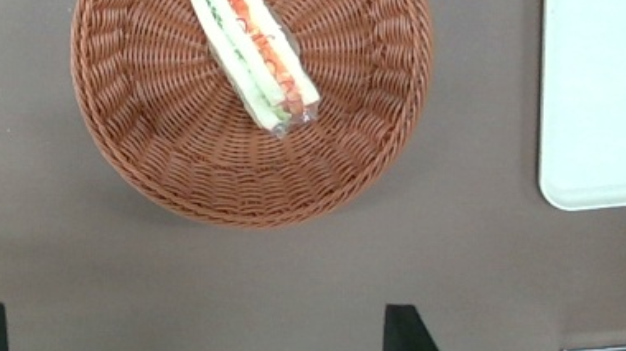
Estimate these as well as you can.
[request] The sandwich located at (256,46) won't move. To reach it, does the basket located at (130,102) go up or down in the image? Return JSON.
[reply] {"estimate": "up"}
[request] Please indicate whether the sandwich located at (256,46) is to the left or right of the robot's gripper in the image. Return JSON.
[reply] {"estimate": "right"}
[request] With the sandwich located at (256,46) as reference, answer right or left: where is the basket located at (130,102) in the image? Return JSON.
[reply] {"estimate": "left"}
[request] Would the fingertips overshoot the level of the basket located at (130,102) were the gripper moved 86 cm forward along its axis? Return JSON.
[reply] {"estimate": true}
